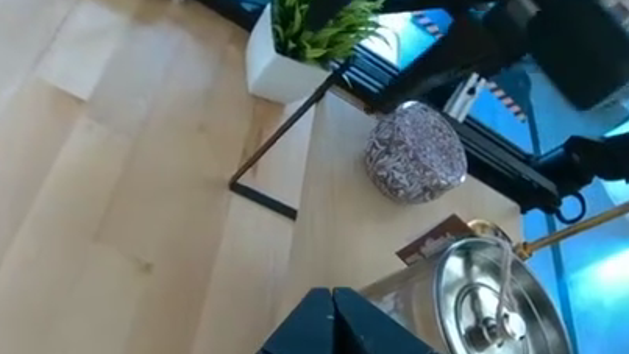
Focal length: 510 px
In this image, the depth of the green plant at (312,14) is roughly 27.9 centimeters.
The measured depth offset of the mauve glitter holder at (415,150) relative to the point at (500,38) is 9.2 centimeters.
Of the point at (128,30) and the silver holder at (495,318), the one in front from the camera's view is the silver holder at (495,318).
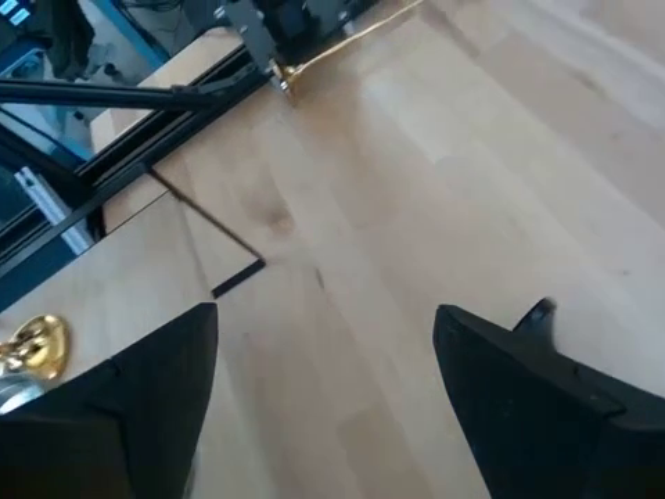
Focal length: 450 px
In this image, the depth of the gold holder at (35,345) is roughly 31.1 centimeters.
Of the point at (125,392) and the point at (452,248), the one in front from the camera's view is the point at (125,392).
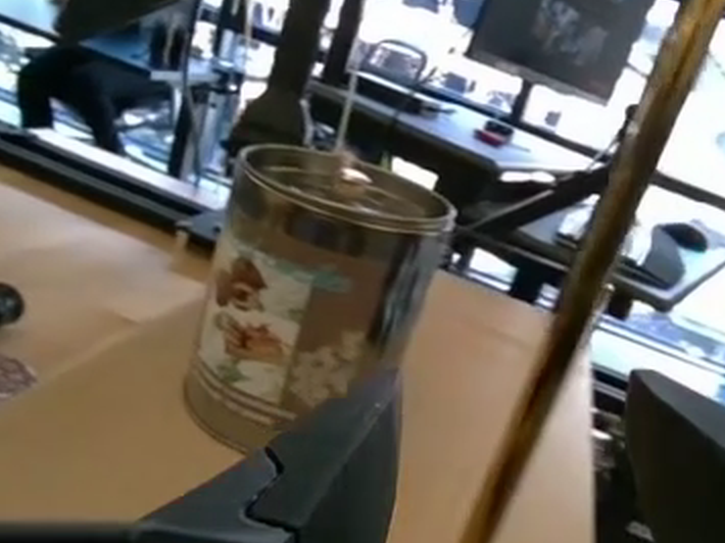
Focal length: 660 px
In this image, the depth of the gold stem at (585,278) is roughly 10.2 centimeters.
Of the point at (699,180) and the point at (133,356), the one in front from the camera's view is the point at (133,356).
